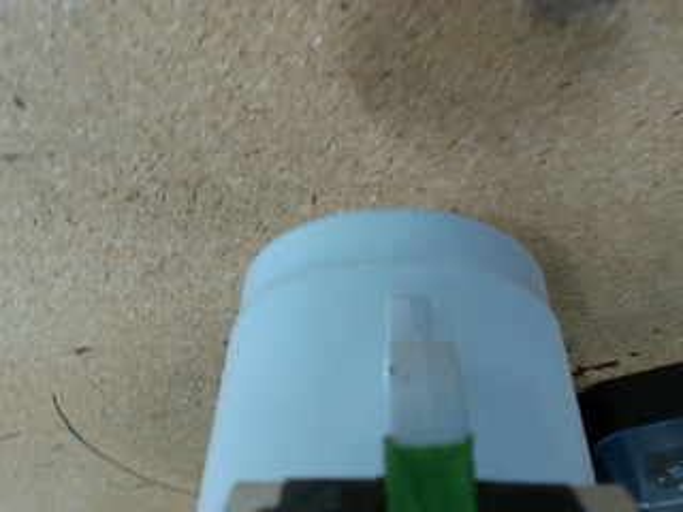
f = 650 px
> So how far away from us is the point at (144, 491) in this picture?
approx. 463 mm
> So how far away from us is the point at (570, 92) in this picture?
approx. 220 mm
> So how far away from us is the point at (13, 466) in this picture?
approx. 426 mm
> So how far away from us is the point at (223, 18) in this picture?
approx. 197 mm
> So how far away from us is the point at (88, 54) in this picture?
approx. 205 mm
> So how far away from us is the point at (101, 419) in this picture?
approx. 380 mm
